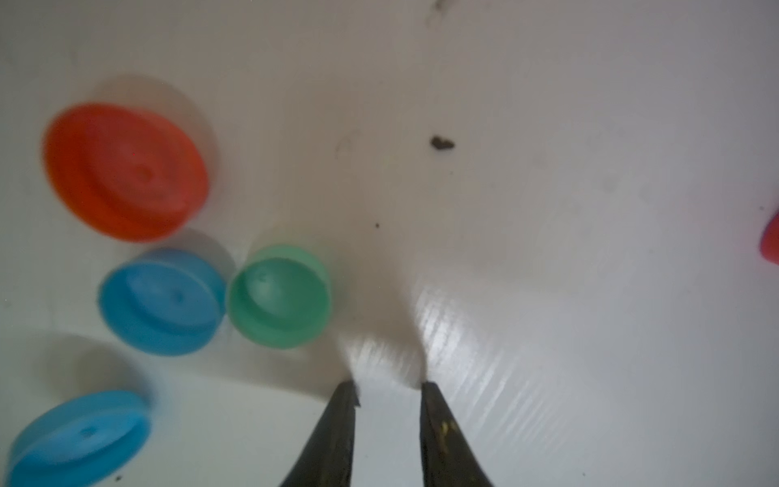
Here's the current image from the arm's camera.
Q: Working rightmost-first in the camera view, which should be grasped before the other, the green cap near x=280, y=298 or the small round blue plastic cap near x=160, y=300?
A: the green cap
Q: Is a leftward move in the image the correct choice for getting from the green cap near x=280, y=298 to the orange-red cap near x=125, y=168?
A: yes
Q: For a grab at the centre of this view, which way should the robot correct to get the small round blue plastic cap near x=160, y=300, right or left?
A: left
